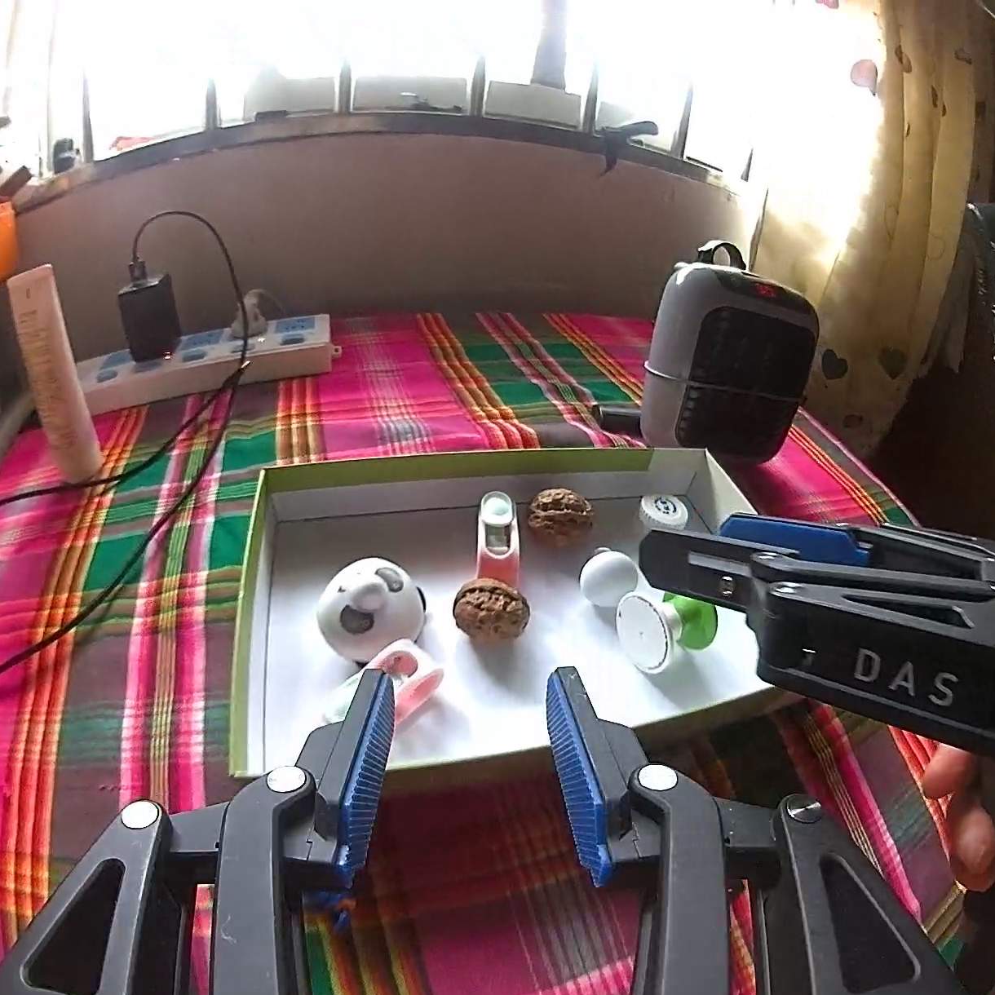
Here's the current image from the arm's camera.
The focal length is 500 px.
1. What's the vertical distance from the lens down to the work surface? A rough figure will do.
The camera is at 17 cm.
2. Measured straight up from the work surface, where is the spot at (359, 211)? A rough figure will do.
Its height is 10 cm.
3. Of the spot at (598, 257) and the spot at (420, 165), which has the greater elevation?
The spot at (420, 165) is higher.
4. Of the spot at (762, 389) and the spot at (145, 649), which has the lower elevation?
It's the spot at (145, 649).
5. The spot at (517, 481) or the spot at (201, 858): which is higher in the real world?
It's the spot at (201, 858).
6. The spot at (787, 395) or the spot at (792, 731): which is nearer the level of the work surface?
It's the spot at (792, 731).
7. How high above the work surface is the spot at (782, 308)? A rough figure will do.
It's 12 cm up.
